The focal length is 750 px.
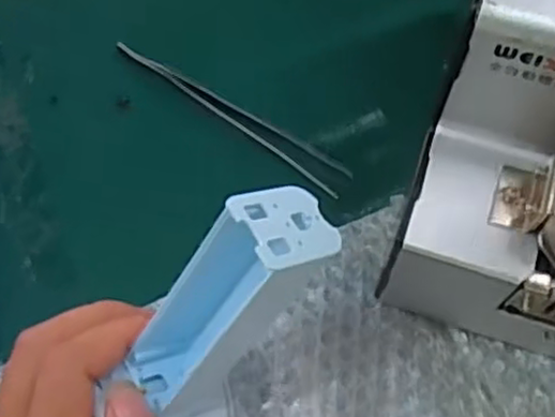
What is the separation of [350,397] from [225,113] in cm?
16.4

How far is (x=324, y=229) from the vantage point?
0.23 meters

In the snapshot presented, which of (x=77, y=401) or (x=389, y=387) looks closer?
(x=77, y=401)

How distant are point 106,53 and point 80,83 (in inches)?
0.94

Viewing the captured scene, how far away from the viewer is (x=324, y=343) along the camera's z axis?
33.4 cm

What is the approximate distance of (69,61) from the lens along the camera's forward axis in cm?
41.0

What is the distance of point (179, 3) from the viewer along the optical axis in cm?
43.3

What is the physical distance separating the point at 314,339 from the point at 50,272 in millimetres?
133

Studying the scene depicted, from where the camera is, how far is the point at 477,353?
344 millimetres

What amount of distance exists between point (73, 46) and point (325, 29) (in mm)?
143

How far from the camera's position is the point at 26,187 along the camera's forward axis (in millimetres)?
375

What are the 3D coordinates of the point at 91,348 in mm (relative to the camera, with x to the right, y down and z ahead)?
(-63, 48, 254)

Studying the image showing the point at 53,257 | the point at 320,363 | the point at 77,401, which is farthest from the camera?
the point at 53,257

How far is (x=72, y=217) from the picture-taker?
375 mm

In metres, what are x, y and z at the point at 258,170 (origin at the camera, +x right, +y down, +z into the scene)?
(-0.010, -0.019, 0.384)

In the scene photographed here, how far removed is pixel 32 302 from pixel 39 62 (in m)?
0.14

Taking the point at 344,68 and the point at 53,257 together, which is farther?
the point at 344,68

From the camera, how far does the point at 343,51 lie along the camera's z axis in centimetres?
42.3

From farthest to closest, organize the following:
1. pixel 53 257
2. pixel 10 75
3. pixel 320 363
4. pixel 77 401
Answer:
pixel 10 75
pixel 53 257
pixel 320 363
pixel 77 401

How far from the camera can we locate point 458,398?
336 millimetres

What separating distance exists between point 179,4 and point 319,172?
13.7 centimetres

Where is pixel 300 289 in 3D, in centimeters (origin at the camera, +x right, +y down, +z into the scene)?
(1.1, 3.7, 34.1)

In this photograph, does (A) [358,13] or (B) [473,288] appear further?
(A) [358,13]
